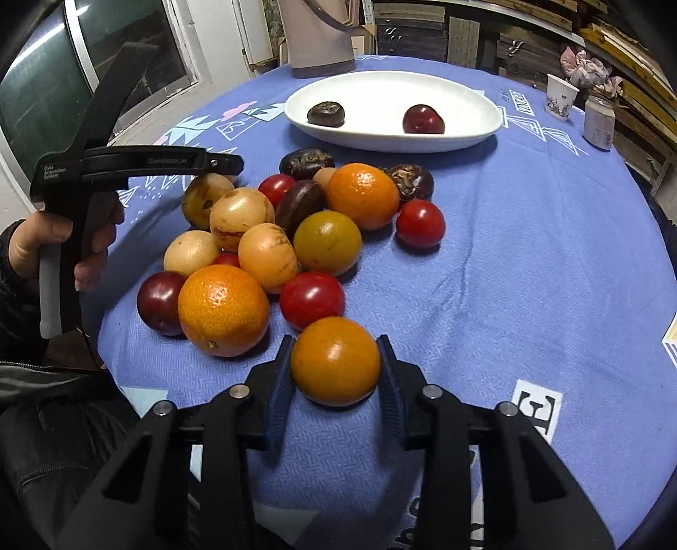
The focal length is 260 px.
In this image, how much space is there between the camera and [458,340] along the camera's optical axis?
0.400 feet

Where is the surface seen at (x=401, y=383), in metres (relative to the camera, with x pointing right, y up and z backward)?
(0.022, -0.035, -0.081)

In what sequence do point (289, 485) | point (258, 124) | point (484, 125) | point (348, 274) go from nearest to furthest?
point (289, 485) < point (348, 274) < point (484, 125) < point (258, 124)

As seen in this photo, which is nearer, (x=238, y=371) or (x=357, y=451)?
(x=357, y=451)

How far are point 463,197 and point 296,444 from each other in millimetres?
200

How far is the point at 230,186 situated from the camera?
18.7 cm

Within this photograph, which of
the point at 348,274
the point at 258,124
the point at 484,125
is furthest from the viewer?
the point at 258,124

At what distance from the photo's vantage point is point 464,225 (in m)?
0.164

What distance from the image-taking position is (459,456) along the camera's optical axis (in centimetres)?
4.7

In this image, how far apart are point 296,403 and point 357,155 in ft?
0.701

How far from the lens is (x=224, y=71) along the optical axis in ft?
3.463

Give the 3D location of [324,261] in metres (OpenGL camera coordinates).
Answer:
(-0.005, 0.009, -0.133)

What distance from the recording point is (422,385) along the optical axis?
0.263 ft

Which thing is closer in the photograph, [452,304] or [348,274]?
[452,304]

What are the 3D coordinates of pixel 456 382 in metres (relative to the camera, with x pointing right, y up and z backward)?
(0.060, -0.051, -0.110)

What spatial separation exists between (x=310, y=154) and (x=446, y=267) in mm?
144

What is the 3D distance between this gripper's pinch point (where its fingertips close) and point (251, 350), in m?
0.047

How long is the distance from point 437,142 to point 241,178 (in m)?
0.185

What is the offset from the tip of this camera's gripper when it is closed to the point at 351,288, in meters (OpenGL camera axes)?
(0.009, 0.031, -0.019)

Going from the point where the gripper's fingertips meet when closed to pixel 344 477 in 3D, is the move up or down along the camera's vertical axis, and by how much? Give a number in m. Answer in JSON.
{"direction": "down", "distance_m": 0.051}

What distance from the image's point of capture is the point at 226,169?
0.191m

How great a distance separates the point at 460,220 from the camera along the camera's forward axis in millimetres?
167

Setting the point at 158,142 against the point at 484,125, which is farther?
the point at 158,142

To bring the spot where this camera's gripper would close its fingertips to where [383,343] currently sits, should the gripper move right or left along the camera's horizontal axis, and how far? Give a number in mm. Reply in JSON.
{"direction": "right", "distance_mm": 20}

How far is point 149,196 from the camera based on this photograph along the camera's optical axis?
25.7 centimetres

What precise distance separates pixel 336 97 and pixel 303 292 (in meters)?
0.323

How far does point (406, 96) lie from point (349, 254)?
0.316m
